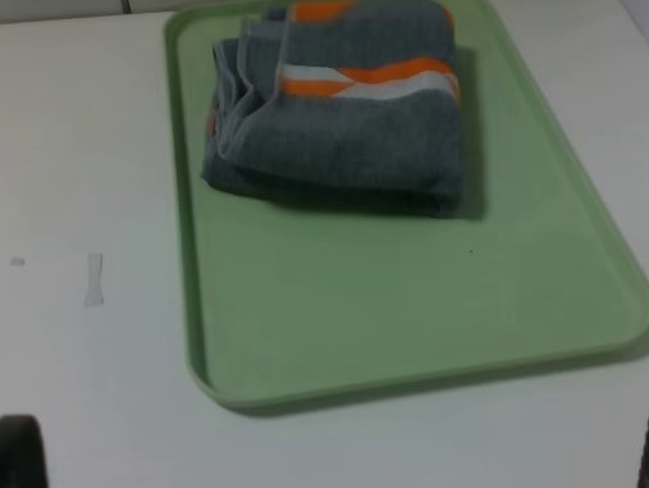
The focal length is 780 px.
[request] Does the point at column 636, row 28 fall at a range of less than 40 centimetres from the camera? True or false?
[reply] False.
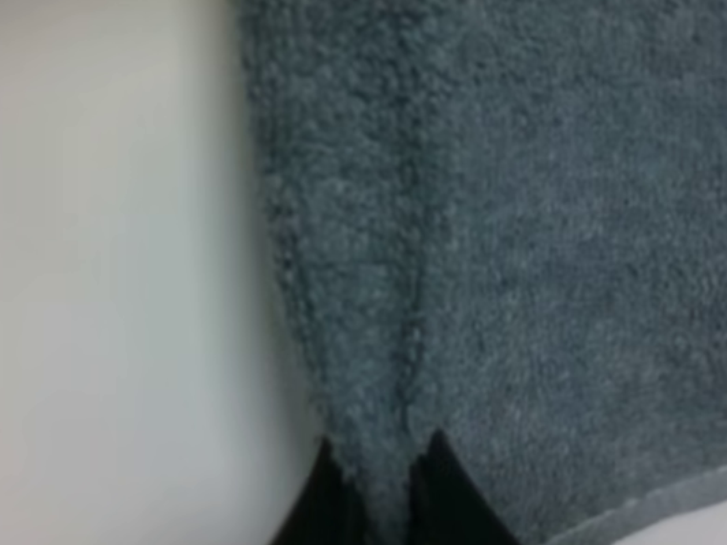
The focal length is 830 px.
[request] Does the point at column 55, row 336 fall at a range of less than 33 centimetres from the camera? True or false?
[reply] True.
